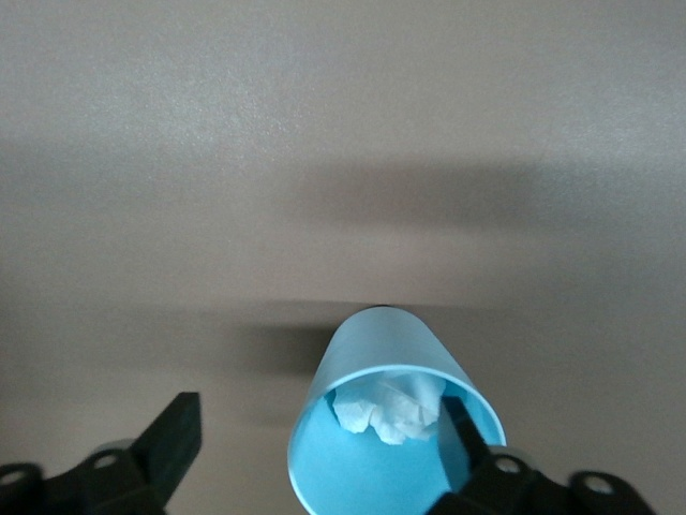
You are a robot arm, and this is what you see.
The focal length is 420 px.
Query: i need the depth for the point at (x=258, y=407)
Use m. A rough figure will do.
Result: 0.24 meters
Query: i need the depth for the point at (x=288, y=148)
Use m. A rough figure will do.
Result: 0.20 meters
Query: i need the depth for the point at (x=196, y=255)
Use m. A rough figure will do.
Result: 0.21 meters
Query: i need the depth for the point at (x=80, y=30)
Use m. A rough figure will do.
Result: 0.19 meters
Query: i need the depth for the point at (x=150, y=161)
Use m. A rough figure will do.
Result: 0.20 meters
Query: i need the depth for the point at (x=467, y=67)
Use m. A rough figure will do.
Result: 0.19 meters
